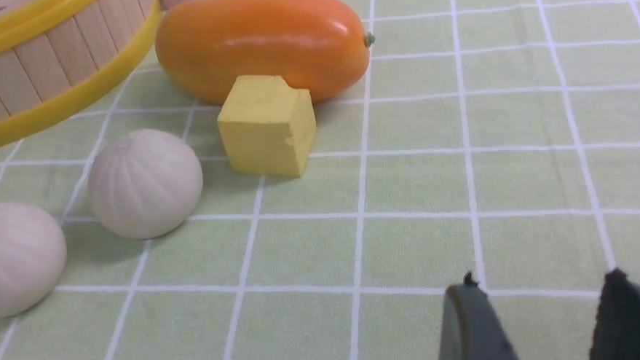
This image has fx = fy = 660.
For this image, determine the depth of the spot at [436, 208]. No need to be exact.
Depth: 29cm.
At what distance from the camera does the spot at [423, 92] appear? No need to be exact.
Looks like 34cm.
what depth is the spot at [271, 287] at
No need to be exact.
Approximately 27cm.
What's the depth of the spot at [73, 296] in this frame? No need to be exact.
I'd say 28cm.
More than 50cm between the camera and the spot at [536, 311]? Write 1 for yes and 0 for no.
0
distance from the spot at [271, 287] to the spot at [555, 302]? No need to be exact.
It comes to 11cm.
